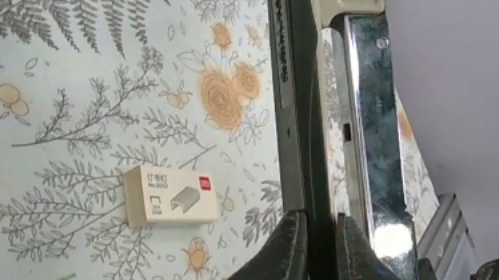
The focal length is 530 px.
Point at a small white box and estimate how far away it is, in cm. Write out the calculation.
Position in the image: (162, 196)
Edge pixels: (169, 169), (173, 223)
Size in pixels = sqrt((173 - 169)^2 + (223 - 169)^2) = 54 px
Physical size ≈ 3.1 cm
Depth = focal length * physical size / size in pixels = 530 * 3.1 / 54 = 30.4 cm
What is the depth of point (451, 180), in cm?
77.4
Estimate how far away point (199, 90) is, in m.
0.357
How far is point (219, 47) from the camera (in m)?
0.388
